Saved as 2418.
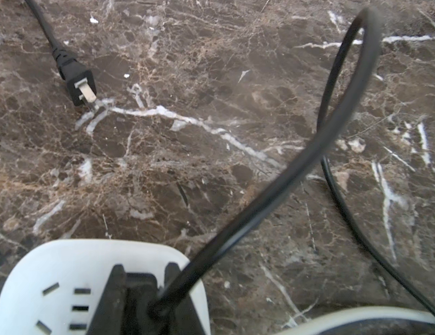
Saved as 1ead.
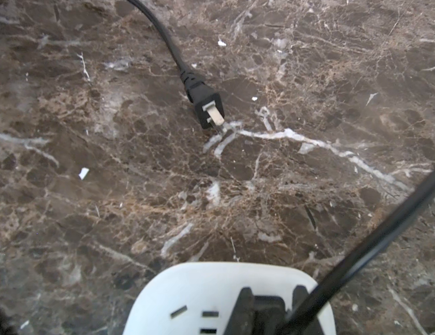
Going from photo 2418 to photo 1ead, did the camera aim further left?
yes
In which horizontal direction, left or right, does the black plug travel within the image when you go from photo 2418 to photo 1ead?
right
